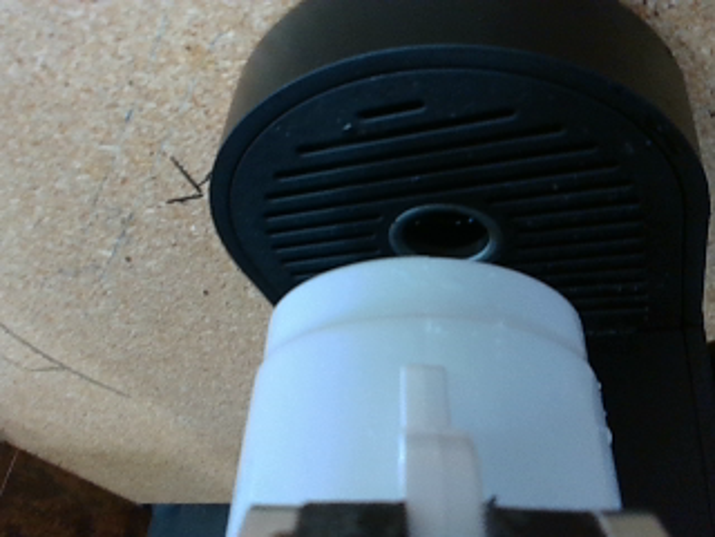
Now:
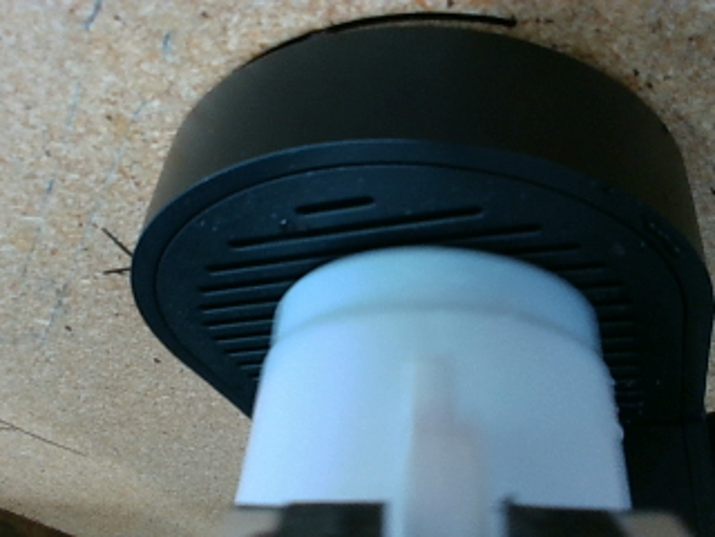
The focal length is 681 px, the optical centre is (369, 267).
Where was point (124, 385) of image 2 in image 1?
[172, 319]
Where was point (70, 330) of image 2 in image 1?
[130, 261]
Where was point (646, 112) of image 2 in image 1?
[654, 37]
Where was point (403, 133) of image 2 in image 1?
[453, 39]
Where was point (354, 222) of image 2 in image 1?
[405, 126]
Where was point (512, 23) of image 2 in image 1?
out of view
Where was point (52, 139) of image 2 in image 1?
[136, 70]
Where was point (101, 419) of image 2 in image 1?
[147, 356]
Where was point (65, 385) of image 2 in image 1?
[118, 320]
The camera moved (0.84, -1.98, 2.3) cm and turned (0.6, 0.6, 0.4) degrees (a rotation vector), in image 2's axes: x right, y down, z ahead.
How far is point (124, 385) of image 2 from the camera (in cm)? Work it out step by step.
Same point in image 1: (172, 319)
Lens distortion: small
With the camera's turn undone = (172, 319) rotated by (-0.6, -0.6, -0.4) degrees = (164, 328)
Disparity in y = 328 - 385 = -57 px
Pixels from centre = 328 - 267 = 61 px
Depth = (focal length · move down - pixels from centre · move ahead) / disparity = (681 · (-1.98) - 61 · 2.3) / (-57) = (-1348.38 - 140.3) / (-57) = -1488.68 / (-57) = 26.1 cm
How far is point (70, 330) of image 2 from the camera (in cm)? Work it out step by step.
Same point in image 1: (130, 261)
Lens distortion: small
With the camera's turn undone = (130, 261) rotated by (-0.6, -0.6, -0.4) degrees = (122, 270)
Disparity in y = 270 - 330 = -60 px
Pixels from centre = 270 - 267 = 3 px
Depth = (focal length · move down - pixels from centre · move ahead) / disparity = (681 · (-1.98) - 3 · 2.3) / (-60) = (-1348.38 - 6.9) / (-60) = -1355.28 / (-60) = 22.6 cm
